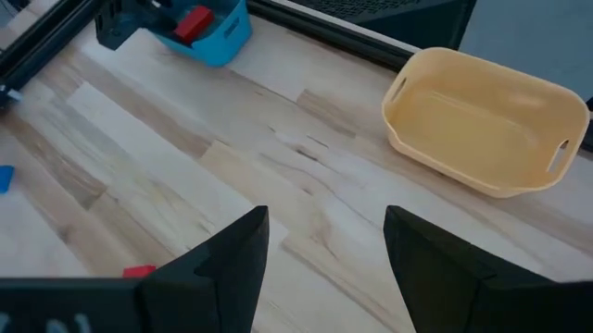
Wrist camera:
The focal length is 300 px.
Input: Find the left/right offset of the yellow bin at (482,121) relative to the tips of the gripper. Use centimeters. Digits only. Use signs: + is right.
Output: 18.1
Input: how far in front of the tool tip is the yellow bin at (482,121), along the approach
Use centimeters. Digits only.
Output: 21.3
